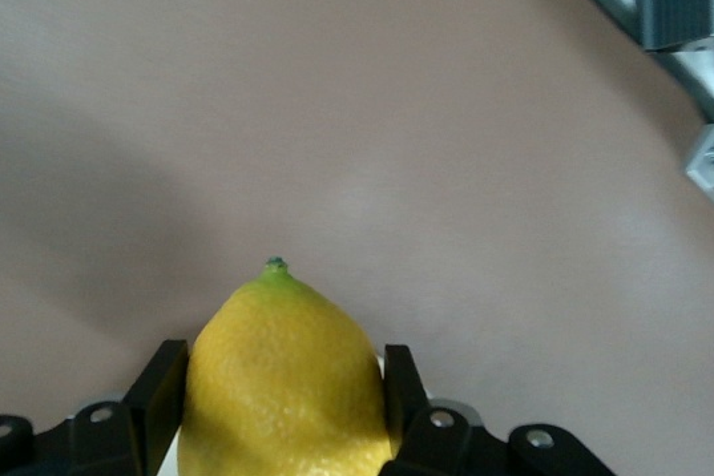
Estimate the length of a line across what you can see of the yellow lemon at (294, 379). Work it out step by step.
Real span ≈ 5.3 cm
Opposite edges: (186, 379), (380, 379)
Span in pixels = 380 - 186 = 194 px
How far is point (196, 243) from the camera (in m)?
0.267
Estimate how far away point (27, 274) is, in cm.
24.9
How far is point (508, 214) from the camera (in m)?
0.308
